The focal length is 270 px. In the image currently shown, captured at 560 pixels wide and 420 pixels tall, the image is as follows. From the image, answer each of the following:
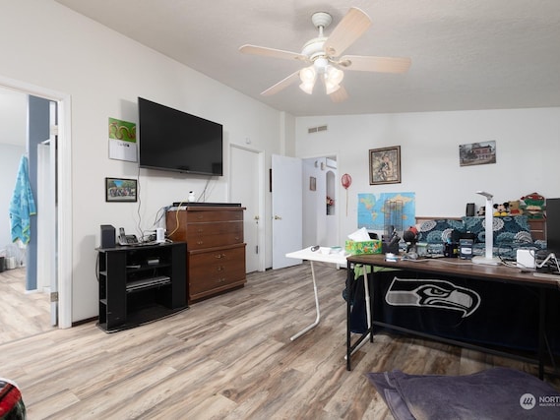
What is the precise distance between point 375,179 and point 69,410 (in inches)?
193

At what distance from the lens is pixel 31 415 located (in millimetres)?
1498

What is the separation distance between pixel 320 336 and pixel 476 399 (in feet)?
3.88

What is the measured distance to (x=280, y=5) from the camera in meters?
2.30

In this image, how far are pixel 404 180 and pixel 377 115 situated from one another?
132cm

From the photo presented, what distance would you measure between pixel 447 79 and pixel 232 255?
3466mm

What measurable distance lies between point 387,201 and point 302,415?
415cm

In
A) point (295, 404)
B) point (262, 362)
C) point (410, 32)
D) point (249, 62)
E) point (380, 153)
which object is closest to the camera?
point (295, 404)

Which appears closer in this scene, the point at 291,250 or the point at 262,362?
the point at 262,362

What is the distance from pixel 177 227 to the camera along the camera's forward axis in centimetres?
323

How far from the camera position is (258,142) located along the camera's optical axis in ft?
16.0

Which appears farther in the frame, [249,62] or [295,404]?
[249,62]

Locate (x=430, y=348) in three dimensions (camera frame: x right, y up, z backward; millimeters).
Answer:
(1207, -1110, -2179)

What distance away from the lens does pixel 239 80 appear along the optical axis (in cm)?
397

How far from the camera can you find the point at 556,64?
2701 mm

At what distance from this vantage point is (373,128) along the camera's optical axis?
512 cm

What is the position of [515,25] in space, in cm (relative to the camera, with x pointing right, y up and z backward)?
(189, 148, -218)

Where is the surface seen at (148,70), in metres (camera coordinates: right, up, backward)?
(-1.55, 1.64, -3.24)

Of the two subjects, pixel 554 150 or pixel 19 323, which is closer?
pixel 19 323

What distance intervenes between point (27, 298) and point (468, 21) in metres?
5.60

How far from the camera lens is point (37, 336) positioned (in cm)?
245

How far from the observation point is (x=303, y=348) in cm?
223

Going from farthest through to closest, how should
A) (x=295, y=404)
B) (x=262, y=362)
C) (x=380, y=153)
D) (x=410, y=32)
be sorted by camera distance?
(x=380, y=153)
(x=410, y=32)
(x=262, y=362)
(x=295, y=404)
